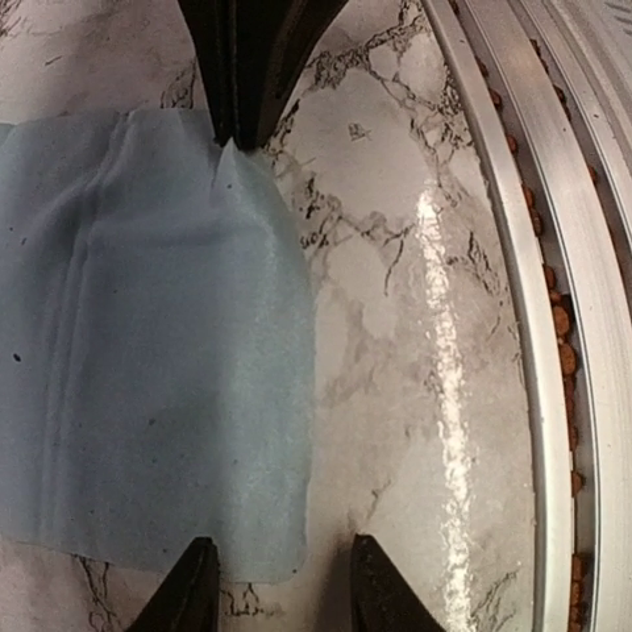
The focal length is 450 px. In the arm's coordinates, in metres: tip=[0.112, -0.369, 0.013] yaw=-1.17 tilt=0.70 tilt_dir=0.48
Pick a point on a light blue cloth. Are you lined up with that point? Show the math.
Light blue cloth: at (111, 404)
Where the gripper would land if lowered straight down: (285, 552)
Offset right in the picture ~ -0.045 m
Offset up in the picture ~ 0.037 m
Picture right, in the arm's axes = (cos(yaw), sin(yaw)) = (cos(-1.17), sin(-1.17)) = (0.390, -0.921)
Picture up, in the arm's axes = (-sin(yaw), cos(yaw)) = (0.921, 0.390)
Move = offset right * picture right + offset up * picture up = -0.045 * (0.390, -0.921) + 0.037 * (0.921, 0.390) = (0.017, 0.056) m
Target = tip + move = (0.112, -0.369) + (0.017, 0.056) = (0.129, -0.313) m
Length of the move = sqrt(0.017**2 + 0.056**2) = 0.059 m
Lined up (within 0.02 m)? 0.059 >= 0.02, so no
